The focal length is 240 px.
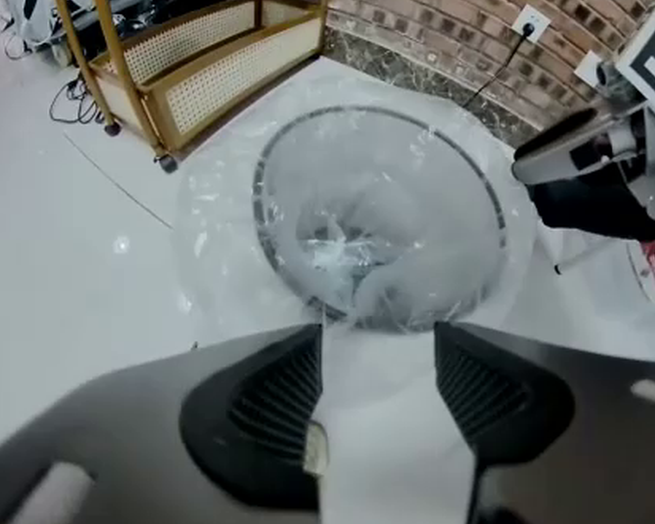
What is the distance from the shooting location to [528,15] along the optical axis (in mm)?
277

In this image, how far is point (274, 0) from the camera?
52.9 cm

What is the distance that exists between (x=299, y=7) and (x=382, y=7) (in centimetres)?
27.9

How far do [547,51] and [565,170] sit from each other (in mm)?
688

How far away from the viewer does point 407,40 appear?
52.3cm

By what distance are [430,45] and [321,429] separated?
3.225 feet

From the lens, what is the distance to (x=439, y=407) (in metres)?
0.370

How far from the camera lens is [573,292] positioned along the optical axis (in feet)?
1.516

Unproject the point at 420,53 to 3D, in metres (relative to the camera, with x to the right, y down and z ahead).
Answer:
(0.276, -0.659, 0.540)

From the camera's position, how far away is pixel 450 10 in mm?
385

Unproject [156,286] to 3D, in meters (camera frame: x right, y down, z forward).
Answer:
(-0.294, 0.052, 0.392)

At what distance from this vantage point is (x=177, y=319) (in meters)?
0.380

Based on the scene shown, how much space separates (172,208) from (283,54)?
49.6 cm

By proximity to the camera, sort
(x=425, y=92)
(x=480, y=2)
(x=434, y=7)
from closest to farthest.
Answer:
(x=480, y=2)
(x=434, y=7)
(x=425, y=92)

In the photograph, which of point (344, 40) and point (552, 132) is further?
point (344, 40)

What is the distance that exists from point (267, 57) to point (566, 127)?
2.136 feet

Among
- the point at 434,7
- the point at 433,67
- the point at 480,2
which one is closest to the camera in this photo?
the point at 480,2

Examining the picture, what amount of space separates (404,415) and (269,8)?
3.902 ft

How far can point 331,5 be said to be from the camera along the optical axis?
52.0 cm

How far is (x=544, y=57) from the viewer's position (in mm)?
351

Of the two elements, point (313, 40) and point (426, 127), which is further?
point (313, 40)

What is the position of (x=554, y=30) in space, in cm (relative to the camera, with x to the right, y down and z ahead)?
(59.7, -60.5, 27.2)

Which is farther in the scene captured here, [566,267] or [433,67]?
[433,67]
